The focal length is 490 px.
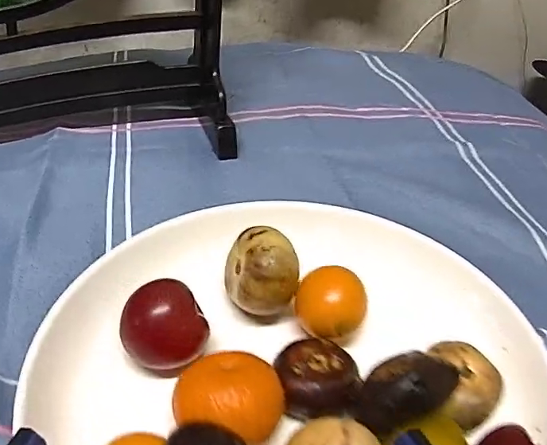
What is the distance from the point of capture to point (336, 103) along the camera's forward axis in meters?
0.49

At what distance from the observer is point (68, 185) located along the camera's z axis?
0.35 meters

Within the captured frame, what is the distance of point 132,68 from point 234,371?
32.3cm

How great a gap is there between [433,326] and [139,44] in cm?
94.4

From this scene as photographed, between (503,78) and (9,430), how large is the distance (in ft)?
4.62

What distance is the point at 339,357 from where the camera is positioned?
21.7cm

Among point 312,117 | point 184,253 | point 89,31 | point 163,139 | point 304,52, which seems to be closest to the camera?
point 184,253

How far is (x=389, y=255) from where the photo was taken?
284 mm

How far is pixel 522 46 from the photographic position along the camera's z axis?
3.912 ft

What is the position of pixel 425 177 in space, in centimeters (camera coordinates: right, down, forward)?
(12.6, -3.9, 39.2)

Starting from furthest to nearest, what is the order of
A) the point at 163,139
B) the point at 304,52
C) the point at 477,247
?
the point at 304,52 > the point at 163,139 > the point at 477,247

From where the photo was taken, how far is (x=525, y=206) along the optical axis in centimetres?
37.6

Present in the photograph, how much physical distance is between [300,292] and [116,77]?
0.929ft

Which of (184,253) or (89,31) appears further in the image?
(89,31)

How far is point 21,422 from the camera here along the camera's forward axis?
0.535 ft

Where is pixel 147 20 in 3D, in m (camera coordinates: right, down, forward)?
(-0.104, -0.180, 0.392)

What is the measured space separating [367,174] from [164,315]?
23.4cm

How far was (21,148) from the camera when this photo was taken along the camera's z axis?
394 millimetres

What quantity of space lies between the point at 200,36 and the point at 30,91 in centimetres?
15.9

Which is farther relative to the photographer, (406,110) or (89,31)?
(406,110)

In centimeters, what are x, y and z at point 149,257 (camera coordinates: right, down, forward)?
(-6.7, 1.8, 25.7)

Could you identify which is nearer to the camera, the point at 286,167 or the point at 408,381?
the point at 408,381

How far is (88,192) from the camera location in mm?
349
